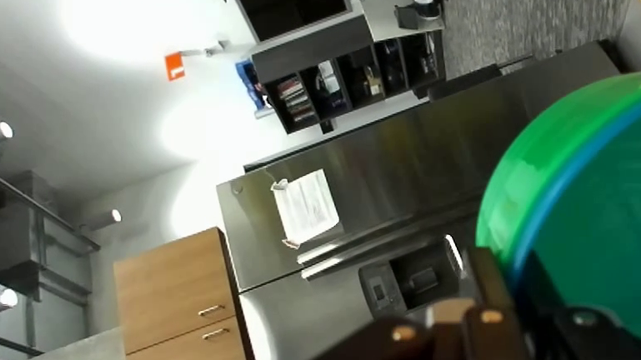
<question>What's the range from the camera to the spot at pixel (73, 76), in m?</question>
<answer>About 4.787 m from the camera.</answer>
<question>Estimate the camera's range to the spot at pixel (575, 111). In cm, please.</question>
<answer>I'd say 15.5 cm.</answer>
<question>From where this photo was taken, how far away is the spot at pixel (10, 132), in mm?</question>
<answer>Depth: 4918 mm.</answer>
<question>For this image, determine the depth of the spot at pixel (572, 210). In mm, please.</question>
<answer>198 mm or so.</answer>
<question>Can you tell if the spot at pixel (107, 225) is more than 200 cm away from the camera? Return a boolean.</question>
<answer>True</answer>
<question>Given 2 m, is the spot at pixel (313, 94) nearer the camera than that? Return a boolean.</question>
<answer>False</answer>
